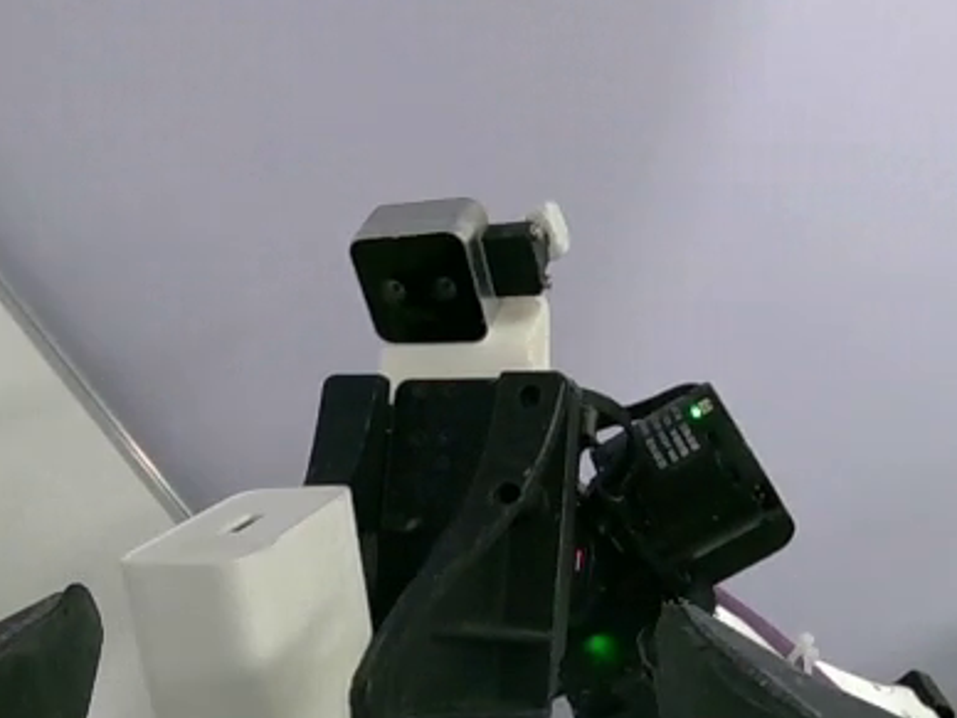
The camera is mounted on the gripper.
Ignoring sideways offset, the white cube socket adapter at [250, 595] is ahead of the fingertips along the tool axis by 2.2 centimeters.
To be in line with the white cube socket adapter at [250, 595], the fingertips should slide 2.5 centimeters left.
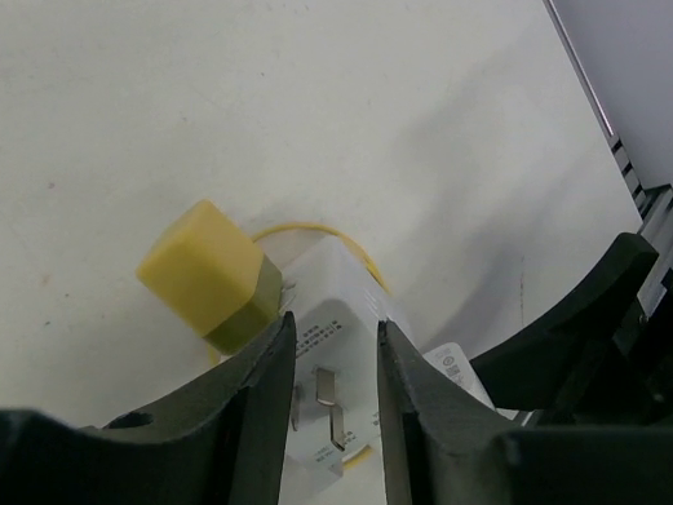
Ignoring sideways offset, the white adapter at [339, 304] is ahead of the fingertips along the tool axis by 2.1 centimeters.
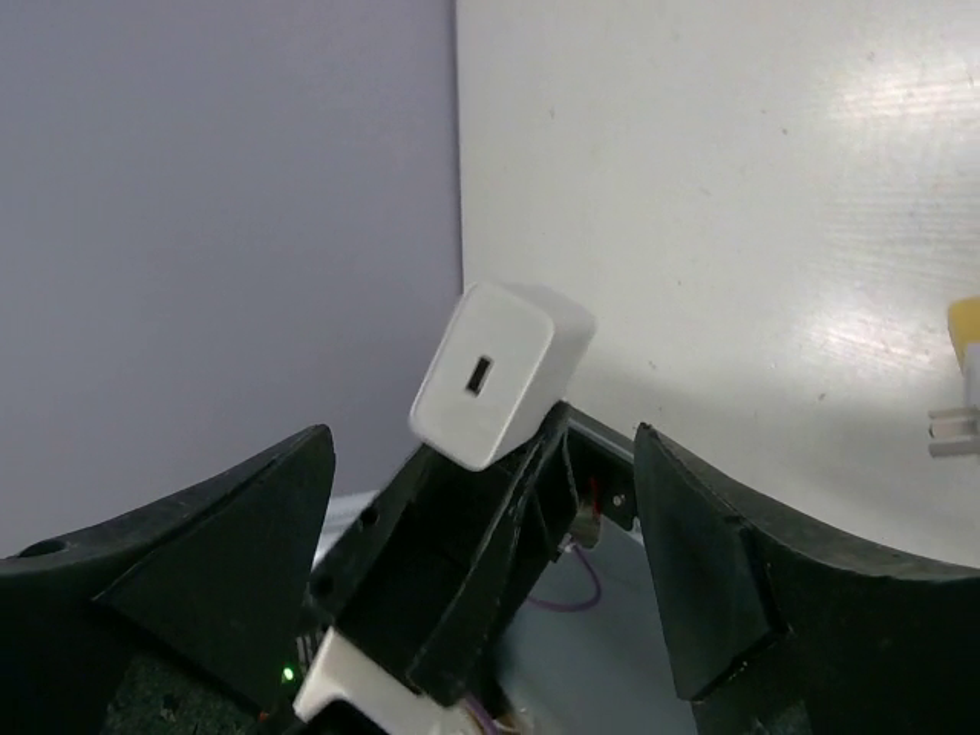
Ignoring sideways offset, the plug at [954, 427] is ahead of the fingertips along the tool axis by 6.9 centimeters.
